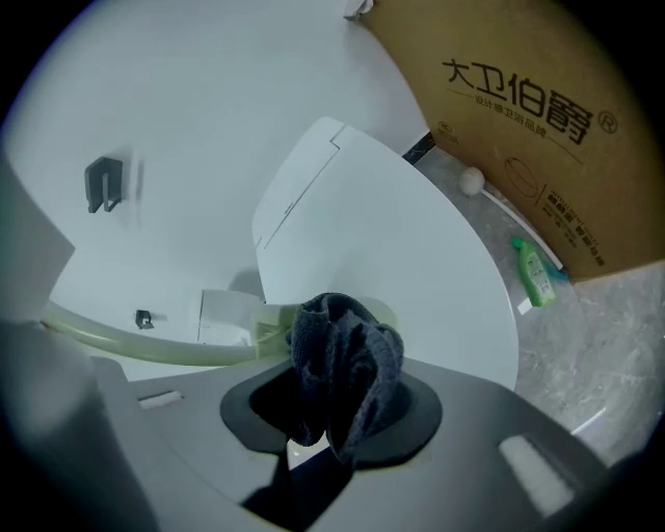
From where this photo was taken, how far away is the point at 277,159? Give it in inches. about 18.7 in
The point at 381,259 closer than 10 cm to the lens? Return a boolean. false
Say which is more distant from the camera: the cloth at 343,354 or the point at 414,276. the point at 414,276
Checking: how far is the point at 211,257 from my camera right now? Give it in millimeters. about 710 mm
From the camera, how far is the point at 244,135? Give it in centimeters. about 36.4 cm
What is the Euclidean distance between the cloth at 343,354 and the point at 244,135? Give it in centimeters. about 61.8 cm
